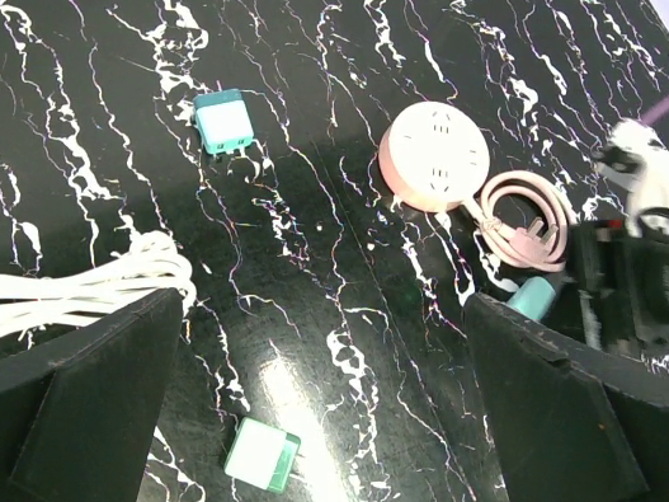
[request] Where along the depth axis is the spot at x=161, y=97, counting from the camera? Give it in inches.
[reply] The spot at x=161, y=97 sits about 16.8 inches away.
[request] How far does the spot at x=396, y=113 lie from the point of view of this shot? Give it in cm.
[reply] I'd say 48.6 centimetres.
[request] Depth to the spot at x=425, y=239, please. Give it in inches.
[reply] Approximately 18.1 inches.
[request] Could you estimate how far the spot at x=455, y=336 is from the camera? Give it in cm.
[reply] Depth: 44.3 centimetres.
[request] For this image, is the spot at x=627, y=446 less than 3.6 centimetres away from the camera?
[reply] No.
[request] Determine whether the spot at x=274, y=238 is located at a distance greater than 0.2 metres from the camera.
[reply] Yes.
